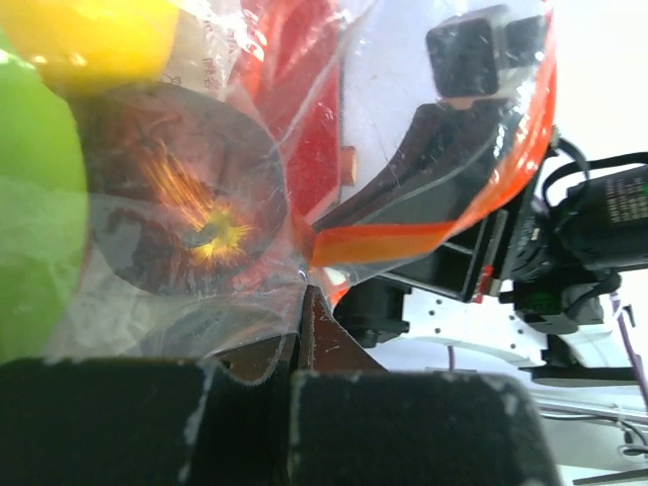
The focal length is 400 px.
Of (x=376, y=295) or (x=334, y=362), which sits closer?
(x=334, y=362)

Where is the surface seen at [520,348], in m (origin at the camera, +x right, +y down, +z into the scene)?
(0.240, 0.125, 0.476)

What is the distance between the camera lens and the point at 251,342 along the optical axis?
0.295 ft

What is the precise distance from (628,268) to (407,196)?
18.3 centimetres

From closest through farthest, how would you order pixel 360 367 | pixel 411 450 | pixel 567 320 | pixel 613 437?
pixel 411 450 → pixel 360 367 → pixel 567 320 → pixel 613 437

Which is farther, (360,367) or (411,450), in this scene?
(360,367)

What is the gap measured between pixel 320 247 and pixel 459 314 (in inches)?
14.55

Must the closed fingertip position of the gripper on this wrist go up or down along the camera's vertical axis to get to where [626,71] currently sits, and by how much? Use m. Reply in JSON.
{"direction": "up", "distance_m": 0.297}

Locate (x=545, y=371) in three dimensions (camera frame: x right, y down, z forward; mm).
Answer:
(275, 155, 485)

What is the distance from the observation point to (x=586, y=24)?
63.0 cm

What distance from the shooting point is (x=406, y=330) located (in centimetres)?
45.8

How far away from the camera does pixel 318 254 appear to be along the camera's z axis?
0.16 metres

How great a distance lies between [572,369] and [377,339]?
0.24 metres

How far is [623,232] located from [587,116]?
0.55 metres

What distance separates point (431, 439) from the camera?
0.097 feet

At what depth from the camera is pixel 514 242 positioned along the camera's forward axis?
0.20 meters

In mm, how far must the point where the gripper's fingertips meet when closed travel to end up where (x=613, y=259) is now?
199

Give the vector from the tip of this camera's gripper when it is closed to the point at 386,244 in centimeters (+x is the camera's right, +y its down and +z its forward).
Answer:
(3.2, -1.8, 1.5)

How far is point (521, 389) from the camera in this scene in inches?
1.28

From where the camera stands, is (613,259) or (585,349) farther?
(585,349)

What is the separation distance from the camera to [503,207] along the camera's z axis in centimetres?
19.8

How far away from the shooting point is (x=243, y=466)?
2.05 inches

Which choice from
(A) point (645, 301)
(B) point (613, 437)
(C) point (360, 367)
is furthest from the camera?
(B) point (613, 437)

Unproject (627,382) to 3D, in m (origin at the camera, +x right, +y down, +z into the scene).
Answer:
(0.339, 0.152, 0.436)

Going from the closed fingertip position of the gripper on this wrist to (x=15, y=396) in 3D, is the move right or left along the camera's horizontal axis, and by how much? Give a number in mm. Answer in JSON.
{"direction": "left", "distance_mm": 19}

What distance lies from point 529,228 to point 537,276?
0.08 metres

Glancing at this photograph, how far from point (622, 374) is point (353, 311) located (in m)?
0.31
